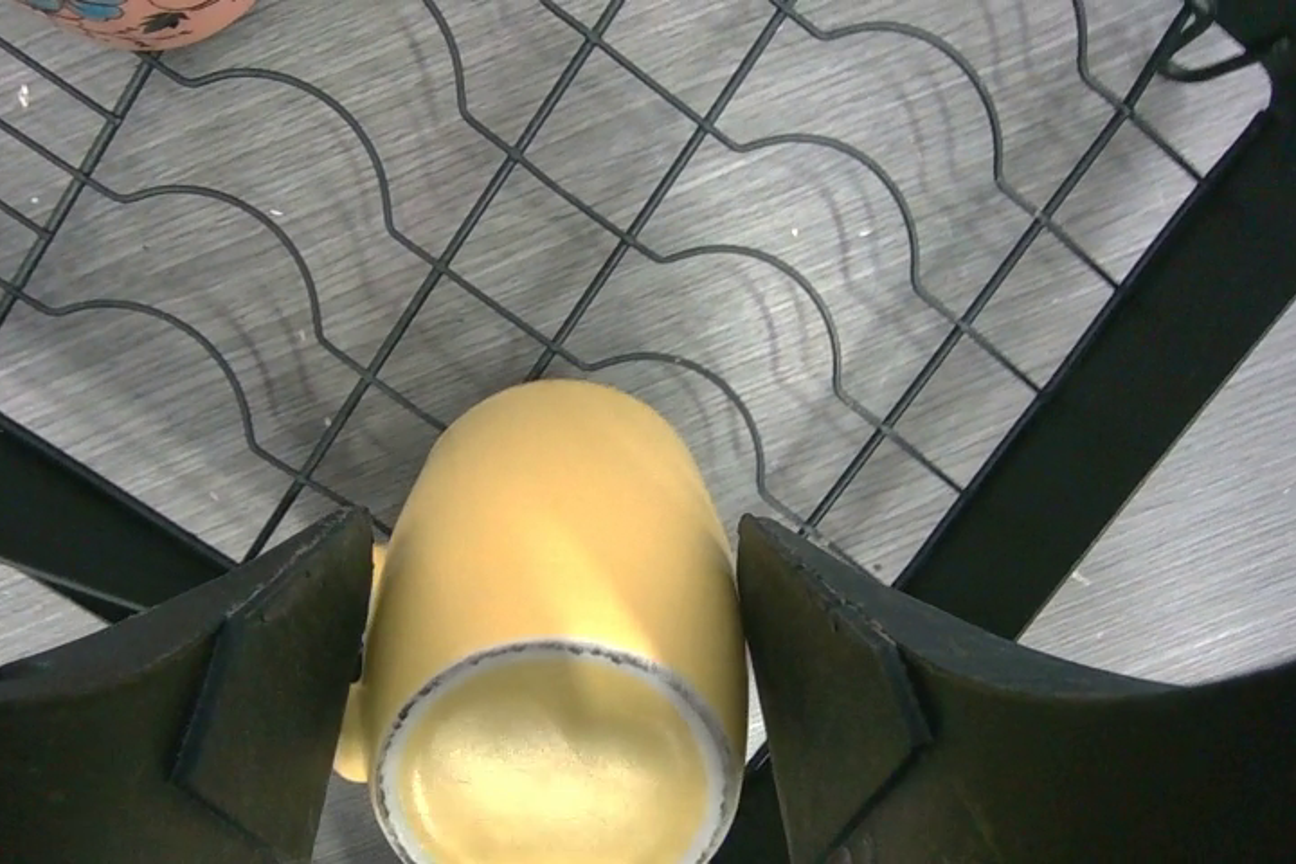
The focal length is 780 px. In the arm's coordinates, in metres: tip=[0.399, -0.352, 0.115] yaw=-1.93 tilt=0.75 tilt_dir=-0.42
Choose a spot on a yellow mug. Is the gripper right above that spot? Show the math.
Yellow mug: pixel (540, 746)
Going straight down, the gripper lands at: (551, 530)
Error right in the picture ~ -0.003 m
Error up in the picture ~ -0.024 m
Picture right, in the arm's axes = (cos(yaw), sin(yaw)) = (cos(-1.93), sin(-1.93)) = (-0.352, -0.936)
Picture up, in the arm's axes = (-sin(yaw), cos(yaw)) = (0.936, -0.352)
Move = error right * picture right + error up * picture up = -0.003 * (-0.352, -0.936) + (-0.024) * (0.936, -0.352) = (-0.021, 0.011) m
New position = tip + move = (0.399, -0.352) + (-0.021, 0.011) = (0.378, -0.341) m
Distance to move = sqrt((-0.021)**2 + 0.011**2) = 0.024 m
Lined up (within 0.02 m)? 0.024 >= 0.02, so no
